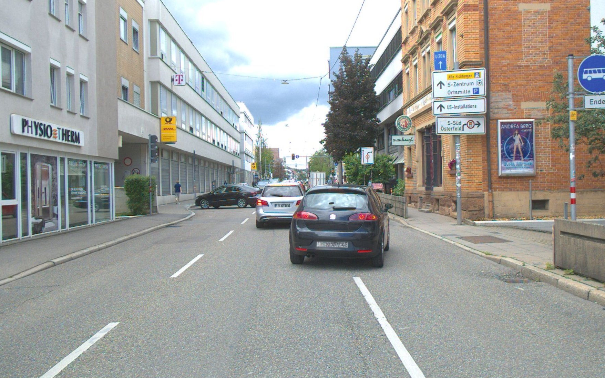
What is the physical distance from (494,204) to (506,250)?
725cm

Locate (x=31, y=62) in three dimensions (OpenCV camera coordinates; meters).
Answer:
(-7.88, -3.50, 16.30)

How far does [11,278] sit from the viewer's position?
10251 mm

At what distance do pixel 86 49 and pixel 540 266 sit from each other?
17572mm

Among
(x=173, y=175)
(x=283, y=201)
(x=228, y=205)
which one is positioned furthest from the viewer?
(x=173, y=175)

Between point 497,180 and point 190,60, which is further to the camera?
point 190,60

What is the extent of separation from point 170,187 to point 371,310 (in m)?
39.5

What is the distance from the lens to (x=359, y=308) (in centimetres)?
679

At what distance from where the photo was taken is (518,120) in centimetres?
1895

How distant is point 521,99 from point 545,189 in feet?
10.3

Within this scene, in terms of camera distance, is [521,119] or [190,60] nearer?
[521,119]

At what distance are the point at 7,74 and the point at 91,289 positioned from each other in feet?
30.8

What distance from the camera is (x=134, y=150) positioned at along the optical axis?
1475 inches

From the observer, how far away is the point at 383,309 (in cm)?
686

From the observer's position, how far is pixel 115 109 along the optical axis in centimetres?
2384

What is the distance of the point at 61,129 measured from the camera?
58.9 feet

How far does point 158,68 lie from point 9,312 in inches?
1262

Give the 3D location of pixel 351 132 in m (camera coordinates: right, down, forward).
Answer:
(4.24, -4.60, 47.44)

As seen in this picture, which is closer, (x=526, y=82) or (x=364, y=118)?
(x=526, y=82)

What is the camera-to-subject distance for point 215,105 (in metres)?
64.1

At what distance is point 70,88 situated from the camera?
19.5m

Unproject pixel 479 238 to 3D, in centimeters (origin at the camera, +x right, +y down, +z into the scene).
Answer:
(467, 125, 1467)

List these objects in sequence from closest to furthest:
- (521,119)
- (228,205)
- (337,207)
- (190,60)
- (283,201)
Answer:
1. (337,207)
2. (283,201)
3. (521,119)
4. (228,205)
5. (190,60)
